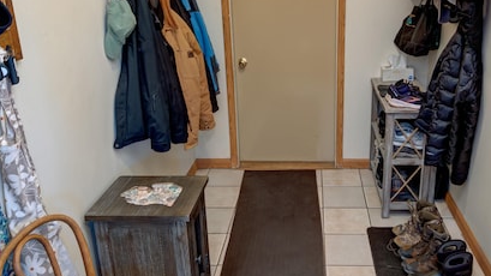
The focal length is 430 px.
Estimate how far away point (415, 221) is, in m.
2.474
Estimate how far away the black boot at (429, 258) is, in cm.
222.9
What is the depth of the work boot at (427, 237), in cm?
234.0
